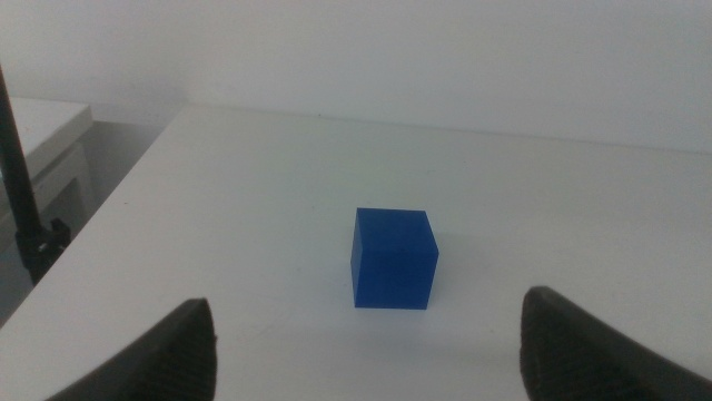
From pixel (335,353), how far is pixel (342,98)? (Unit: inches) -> About 15.0 in.
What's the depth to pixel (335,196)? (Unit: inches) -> About 18.6 in.
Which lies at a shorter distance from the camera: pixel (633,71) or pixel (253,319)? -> Pixel (253,319).
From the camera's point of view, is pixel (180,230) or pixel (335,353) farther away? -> Pixel (180,230).
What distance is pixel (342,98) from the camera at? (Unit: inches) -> About 24.4 in.
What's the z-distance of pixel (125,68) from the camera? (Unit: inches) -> About 24.0 in.
